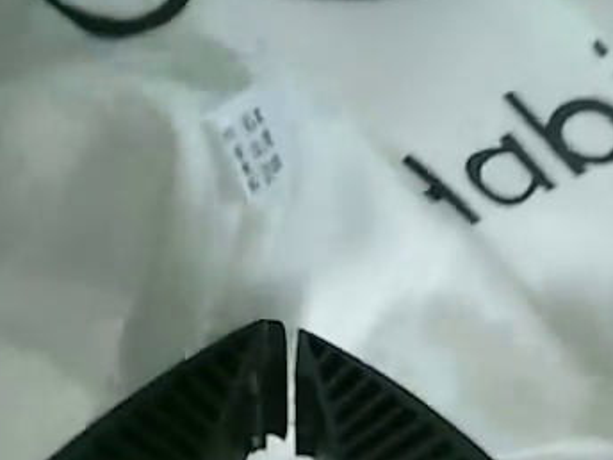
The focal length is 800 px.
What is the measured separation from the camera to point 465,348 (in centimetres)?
16.1

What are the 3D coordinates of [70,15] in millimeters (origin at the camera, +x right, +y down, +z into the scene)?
(-41, -38, 143)

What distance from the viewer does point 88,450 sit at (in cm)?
10.0

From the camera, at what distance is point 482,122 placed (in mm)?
152

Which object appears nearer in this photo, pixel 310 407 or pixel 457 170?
pixel 310 407

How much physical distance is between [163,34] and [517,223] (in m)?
0.076

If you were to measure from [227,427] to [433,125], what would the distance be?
2.83 inches

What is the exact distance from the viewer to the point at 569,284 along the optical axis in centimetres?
16.0

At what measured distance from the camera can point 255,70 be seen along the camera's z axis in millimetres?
144

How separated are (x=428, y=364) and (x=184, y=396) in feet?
0.207

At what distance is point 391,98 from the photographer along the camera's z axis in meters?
0.148

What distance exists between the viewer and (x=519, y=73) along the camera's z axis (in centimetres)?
15.1

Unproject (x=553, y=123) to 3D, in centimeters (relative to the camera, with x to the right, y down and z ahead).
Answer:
(4.8, -2.0, 15.4)

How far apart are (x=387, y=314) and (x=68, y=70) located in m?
0.074

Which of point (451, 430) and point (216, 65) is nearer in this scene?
point (451, 430)

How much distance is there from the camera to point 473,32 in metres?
0.149

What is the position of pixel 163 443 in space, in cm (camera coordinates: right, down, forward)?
(-1.8, 2.7, 10.3)

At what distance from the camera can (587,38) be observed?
15.2 centimetres

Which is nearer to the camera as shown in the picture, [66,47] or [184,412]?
[184,412]

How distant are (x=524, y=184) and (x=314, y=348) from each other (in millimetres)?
56

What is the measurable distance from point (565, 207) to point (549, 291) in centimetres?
1.7
